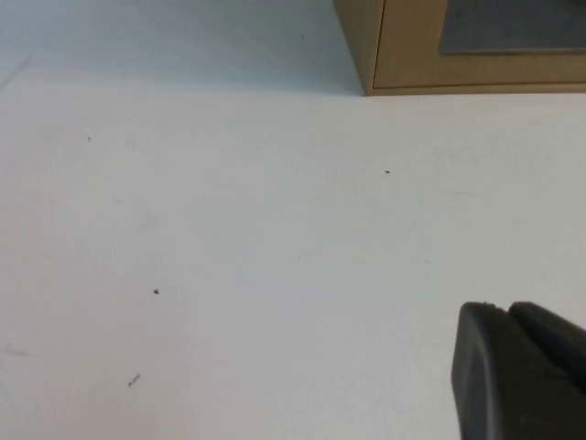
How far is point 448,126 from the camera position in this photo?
16.28 inches

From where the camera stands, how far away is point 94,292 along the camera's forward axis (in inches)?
11.43

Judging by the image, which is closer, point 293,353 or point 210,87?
point 293,353

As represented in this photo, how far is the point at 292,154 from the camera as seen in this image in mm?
386

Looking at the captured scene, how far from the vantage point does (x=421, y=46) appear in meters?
0.422

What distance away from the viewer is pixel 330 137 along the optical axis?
40.4cm

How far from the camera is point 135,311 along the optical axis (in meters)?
0.281

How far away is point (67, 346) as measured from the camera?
0.871 ft

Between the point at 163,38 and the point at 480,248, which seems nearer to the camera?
the point at 480,248

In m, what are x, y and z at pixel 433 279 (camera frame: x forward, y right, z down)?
(0.298, 0.074, 0.029)

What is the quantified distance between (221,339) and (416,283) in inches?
4.18

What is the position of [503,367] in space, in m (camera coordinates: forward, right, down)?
(0.090, 0.033, 0.023)

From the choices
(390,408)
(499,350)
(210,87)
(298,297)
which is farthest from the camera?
(210,87)

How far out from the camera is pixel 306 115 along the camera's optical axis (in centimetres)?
42.6

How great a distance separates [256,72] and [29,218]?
230mm

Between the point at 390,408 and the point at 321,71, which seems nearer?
the point at 390,408

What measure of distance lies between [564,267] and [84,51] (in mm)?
434

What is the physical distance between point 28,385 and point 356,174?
0.736 ft

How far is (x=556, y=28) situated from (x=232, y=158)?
26.1 centimetres

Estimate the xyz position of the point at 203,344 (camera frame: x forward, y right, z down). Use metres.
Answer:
(0.266, -0.043, 0.057)

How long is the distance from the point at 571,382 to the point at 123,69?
18.40 inches

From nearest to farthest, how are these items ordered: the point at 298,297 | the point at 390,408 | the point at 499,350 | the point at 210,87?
the point at 499,350 < the point at 390,408 < the point at 298,297 < the point at 210,87

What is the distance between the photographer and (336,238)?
32.2 centimetres
